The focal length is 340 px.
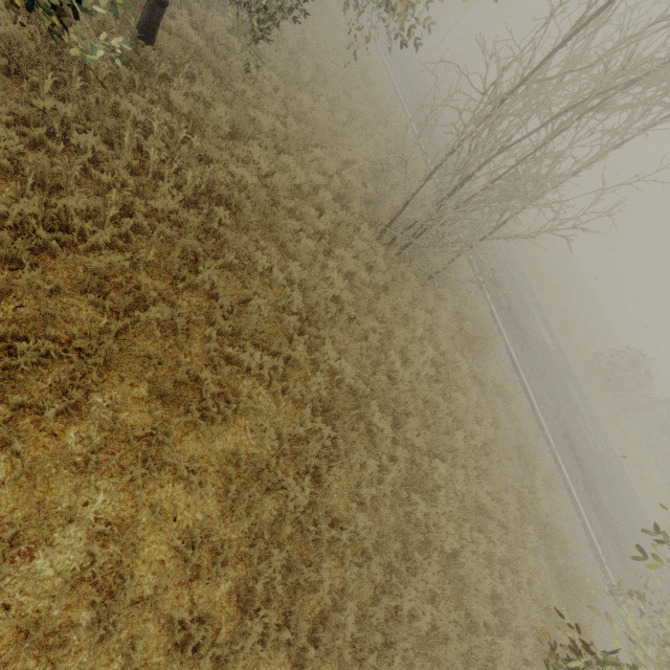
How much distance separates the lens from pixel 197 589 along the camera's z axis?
437 cm

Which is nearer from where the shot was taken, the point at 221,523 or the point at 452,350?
the point at 221,523

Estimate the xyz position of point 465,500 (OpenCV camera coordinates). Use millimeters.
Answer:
(3155, 4017, 8109)

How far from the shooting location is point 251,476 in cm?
538

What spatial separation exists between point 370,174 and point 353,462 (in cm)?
1064

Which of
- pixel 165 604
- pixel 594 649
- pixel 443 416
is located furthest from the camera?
pixel 443 416

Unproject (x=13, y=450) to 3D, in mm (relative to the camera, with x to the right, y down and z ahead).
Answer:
(-3635, 1306, 3783)

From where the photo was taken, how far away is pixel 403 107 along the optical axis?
20031 mm

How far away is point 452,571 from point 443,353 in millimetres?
5774

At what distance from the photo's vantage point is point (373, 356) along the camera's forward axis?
8430mm

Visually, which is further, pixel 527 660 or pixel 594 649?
pixel 527 660

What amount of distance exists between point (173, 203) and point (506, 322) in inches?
533

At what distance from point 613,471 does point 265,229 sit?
17.5m

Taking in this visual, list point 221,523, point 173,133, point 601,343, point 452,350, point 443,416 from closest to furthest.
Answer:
point 221,523, point 173,133, point 443,416, point 452,350, point 601,343

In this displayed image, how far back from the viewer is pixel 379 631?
17.8 feet

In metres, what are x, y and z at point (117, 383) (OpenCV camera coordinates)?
(-2.99, 0.67, 4.62)

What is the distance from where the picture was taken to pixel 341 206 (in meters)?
10.5

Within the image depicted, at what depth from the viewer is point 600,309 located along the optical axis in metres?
31.8

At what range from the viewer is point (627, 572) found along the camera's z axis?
444 inches

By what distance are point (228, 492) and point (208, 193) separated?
246 inches

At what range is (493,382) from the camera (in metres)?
11.6

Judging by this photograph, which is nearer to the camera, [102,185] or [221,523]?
[221,523]

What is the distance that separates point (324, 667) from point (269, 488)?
259 cm
